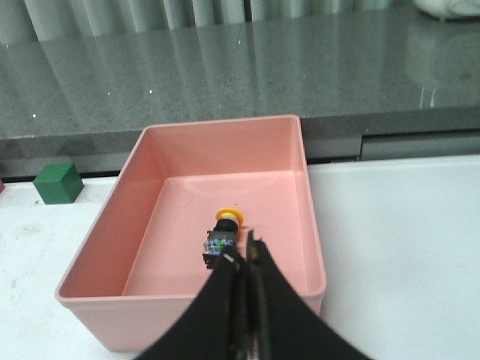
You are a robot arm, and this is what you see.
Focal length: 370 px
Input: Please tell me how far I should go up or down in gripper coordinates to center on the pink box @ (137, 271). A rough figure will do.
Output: It's 21 centimeters down in the gripper's frame.
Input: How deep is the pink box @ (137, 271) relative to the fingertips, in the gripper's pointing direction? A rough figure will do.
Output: 29 centimeters more.
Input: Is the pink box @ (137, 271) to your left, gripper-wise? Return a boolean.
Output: True
